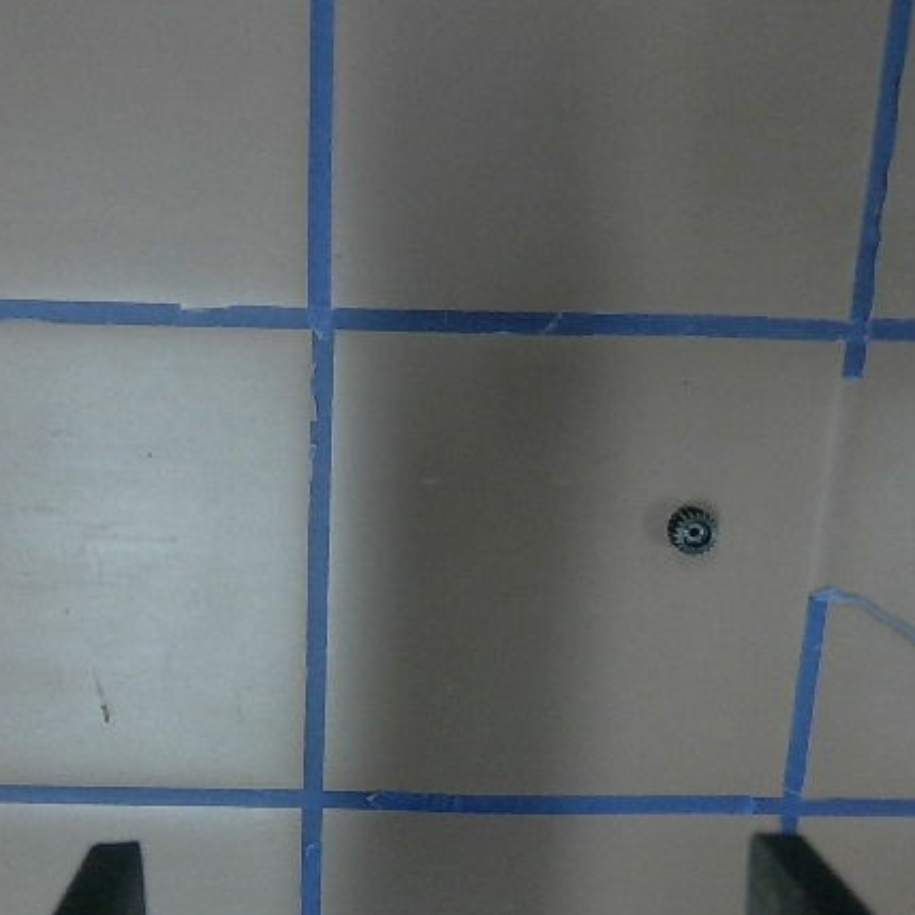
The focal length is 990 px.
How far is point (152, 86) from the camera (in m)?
0.417
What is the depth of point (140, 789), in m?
0.491
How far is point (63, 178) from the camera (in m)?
0.425
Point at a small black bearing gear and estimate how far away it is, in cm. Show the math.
Pixel: (691, 529)
Opposite edges: (675, 513), (711, 549)
Apparent size = sqrt((711 - 675)^2 + (549 - 513)^2) = 51 px
True size ≈ 2.5 cm
Depth = focal length * true size / apparent size = 990 * 2.5 / 51 = 48.5 cm
